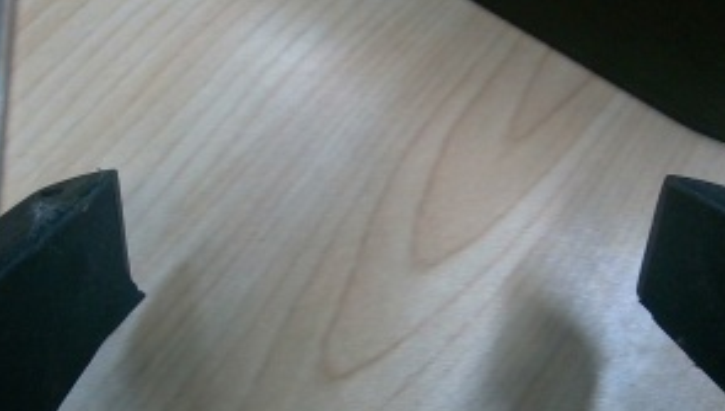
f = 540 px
> Check which of pixel <642, 360> and pixel <367, 55> is farther from the camera.
Options: pixel <642, 360> | pixel <367, 55>
pixel <367, 55>
> How far into the scene is pixel <399, 148>, counting from the camera?
Options: 292 millimetres | 78 millimetres | 188 millimetres | 121 millimetres
121 millimetres
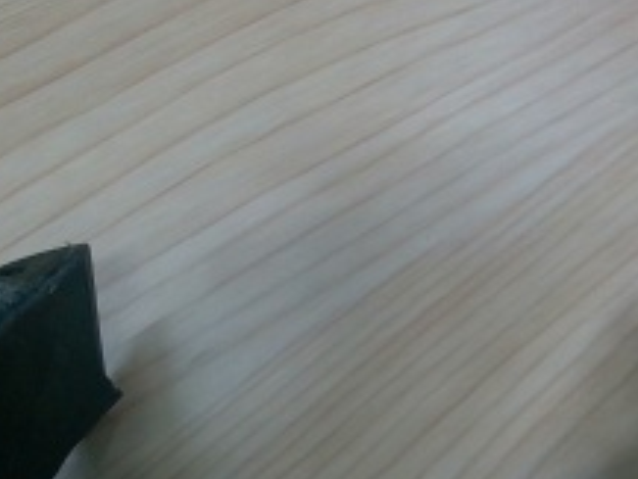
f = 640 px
> Check which of pixel <101, 401> and pixel <563, 42> is farther from the camera.
Options: pixel <101, 401> | pixel <563, 42>
pixel <563, 42>
> How far into the scene is pixel <77, 195>, counting from the camera?
Options: 166 millimetres | 115 millimetres
115 millimetres
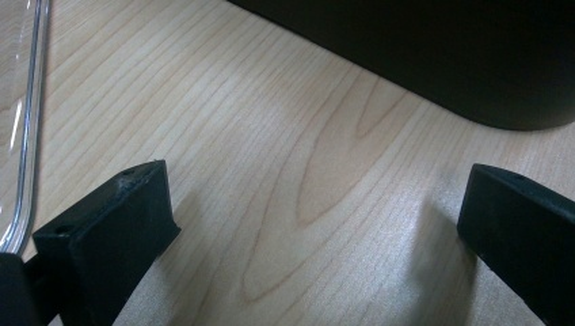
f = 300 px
> Check which of pixel <339, 15> and pixel <483, 33> is farther from the camera.
Options: pixel <339, 15> | pixel <483, 33>
pixel <339, 15>
> How far into the scene is pixel <149, 21>, counting from the camera?
Options: 604 millimetres | 134 millimetres | 285 millimetres | 63 millimetres
134 millimetres
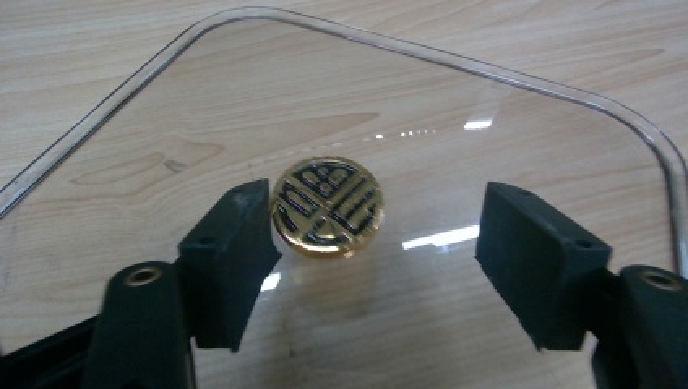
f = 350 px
> Check which of pixel <343, 98> and pixel <54, 261> is farther from the camera.
Options: pixel <343, 98> | pixel <54, 261>
pixel <343, 98>
> How far into the scene is pixel <610, 200>, counting from the camera?
Options: 221 millimetres | 144 millimetres
144 millimetres
